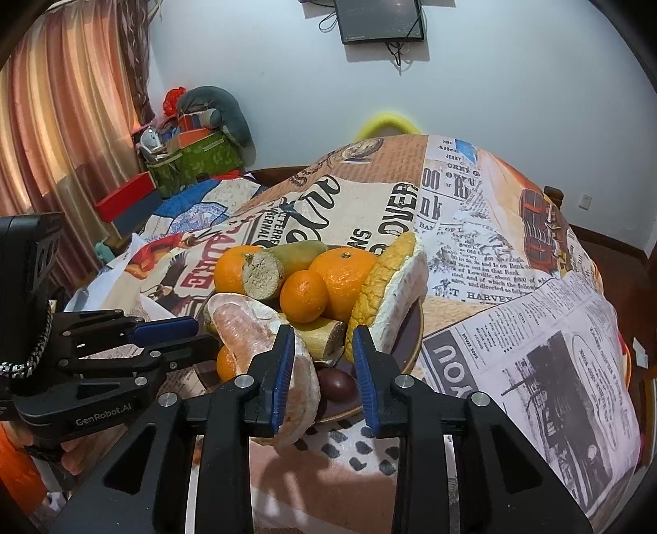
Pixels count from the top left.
distance from the dark fruit seen at (336, 385) to the pomelo wedge seen at (253, 324)? I need it in mm.
The distance is about 62 millimetres.

Camera distance of the spot at pixel (131, 382)? I need it in mm.
Approximately 88 millimetres.

what depth is the grey cushion seen at (214, 106) at
I need it in mm.
Maybe 1210 millimetres.

Depth to the pomelo wedge seen at (253, 324), please. I need it in mm.
Approximately 149 millimetres.

The spot at pixel (164, 327) from the grey cushion seen at (214, 106), distance? I need it in mm.
Looks like 1582 millimetres.

